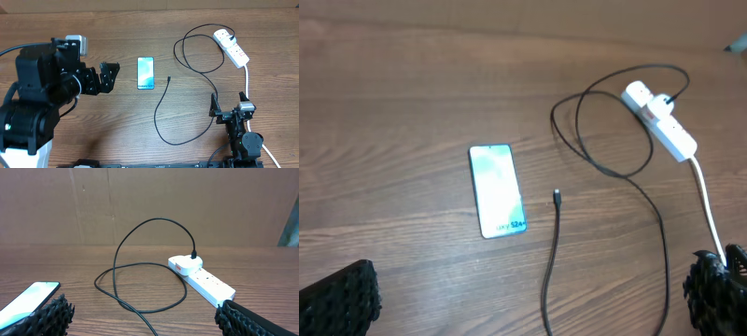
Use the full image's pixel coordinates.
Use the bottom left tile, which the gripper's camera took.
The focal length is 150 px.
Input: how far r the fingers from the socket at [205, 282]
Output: 11.9 in
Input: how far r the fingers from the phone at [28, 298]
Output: 15.2 in
